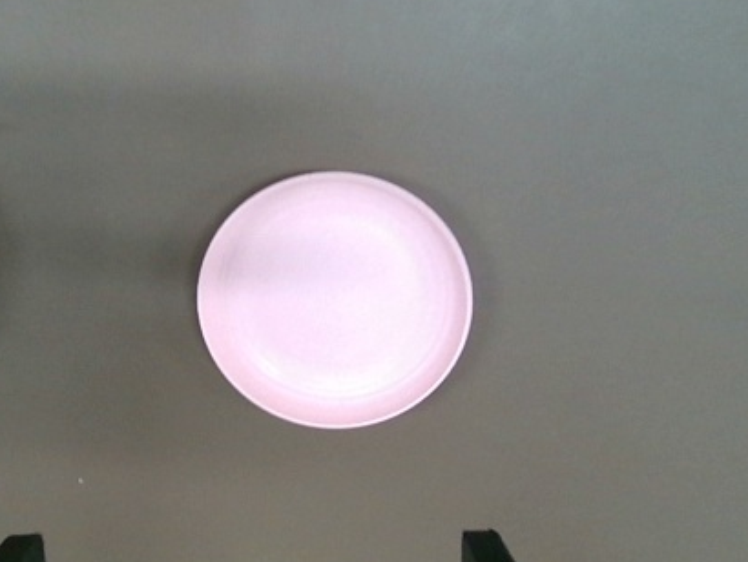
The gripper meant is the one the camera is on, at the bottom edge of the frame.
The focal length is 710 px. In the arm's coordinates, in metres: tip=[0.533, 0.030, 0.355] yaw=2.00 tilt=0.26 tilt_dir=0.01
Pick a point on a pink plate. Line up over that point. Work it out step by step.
Pink plate: pixel (334, 301)
Going straight down, the gripper lands at: (335, 200)
Gap right in the image ≈ 0.000 m
Gap up in the image ≈ -0.077 m
Image right, in the arm's axes = (cos(yaw), sin(yaw)) = (cos(2.00), sin(2.00)) = (-0.416, 0.909)
Image up, in the arm's axes = (-sin(yaw), cos(yaw)) = (-0.909, -0.416)
Move = gap right × image right + gap up × image up = 0.000 × (-0.416, 0.909) + (-0.077) × (-0.909, -0.416) = (0.070, 0.032) m
Target = tip + move = (0.533, 0.030) + (0.070, 0.032) = (0.603, 0.062) m
Distance to move = √(0.070² + 0.032²) = 0.077 m
Lined up already (within 0.02 m)? 0.077 ≥ 0.02, so no
